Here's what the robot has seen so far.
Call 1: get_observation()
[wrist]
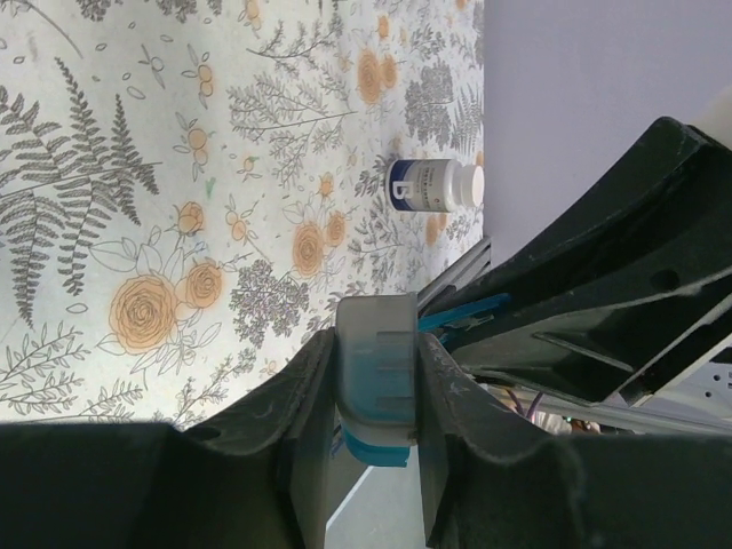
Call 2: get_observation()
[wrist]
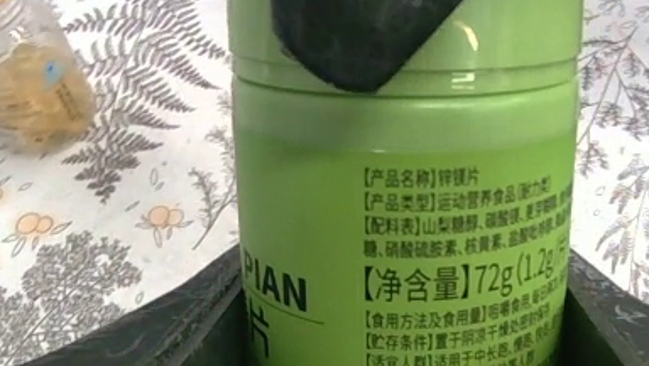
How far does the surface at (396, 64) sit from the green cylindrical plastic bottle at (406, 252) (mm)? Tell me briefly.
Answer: Roughly 23 millimetres in a straight line.
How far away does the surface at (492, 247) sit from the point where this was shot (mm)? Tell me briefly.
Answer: Maybe 88 millimetres.
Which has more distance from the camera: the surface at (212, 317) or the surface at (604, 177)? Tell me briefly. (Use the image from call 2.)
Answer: The surface at (604, 177) lies farther out.
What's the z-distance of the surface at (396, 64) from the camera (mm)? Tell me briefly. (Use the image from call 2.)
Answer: The camera is 76 millimetres from the surface at (396, 64).
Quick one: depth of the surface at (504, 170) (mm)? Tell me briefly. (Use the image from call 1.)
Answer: Around 809 millimetres.
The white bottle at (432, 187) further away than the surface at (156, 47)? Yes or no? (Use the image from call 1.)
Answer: Yes
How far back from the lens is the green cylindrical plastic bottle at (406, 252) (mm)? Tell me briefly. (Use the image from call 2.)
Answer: It's roughly 86 millimetres from the lens.
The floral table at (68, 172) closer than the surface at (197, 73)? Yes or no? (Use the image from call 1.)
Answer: Yes
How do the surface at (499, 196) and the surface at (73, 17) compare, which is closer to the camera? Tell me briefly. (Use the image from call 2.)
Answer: The surface at (499, 196) is closest.
